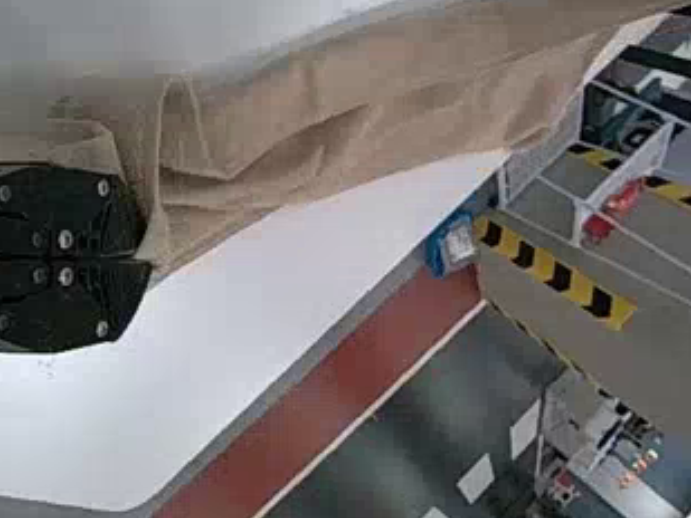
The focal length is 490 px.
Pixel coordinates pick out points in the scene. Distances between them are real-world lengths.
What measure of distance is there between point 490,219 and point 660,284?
749 millimetres

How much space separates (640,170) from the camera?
6.920ft

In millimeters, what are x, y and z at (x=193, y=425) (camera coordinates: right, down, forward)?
(-177, 193, 553)

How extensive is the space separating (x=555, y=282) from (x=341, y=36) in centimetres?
207.4

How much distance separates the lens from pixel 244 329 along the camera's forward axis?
0.519 metres

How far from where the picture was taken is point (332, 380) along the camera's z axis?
2468 millimetres

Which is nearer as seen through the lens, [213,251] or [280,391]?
[213,251]

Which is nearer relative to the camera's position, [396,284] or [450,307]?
[396,284]

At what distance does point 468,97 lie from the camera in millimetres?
517

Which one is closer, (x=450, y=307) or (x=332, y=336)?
(x=332, y=336)

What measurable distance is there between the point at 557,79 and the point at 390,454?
11.837 feet

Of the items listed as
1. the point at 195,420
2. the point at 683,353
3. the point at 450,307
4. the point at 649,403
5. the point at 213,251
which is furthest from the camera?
the point at 450,307

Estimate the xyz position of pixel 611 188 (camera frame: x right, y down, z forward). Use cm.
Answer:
(105.5, -28.1, 199.4)

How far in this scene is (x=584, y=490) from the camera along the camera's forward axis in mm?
11656

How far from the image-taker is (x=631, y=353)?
2.148 metres

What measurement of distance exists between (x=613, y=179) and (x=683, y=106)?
904 millimetres

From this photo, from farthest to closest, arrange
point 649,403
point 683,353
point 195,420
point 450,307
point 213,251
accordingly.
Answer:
point 450,307, point 649,403, point 683,353, point 195,420, point 213,251

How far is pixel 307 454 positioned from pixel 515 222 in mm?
1706

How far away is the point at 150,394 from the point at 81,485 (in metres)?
0.127

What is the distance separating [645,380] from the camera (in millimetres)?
2215

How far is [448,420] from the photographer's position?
13.910ft

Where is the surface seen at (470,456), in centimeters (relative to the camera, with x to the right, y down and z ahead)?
(140.2, 223.7, 558.8)

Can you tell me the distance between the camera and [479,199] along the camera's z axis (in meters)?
2.380
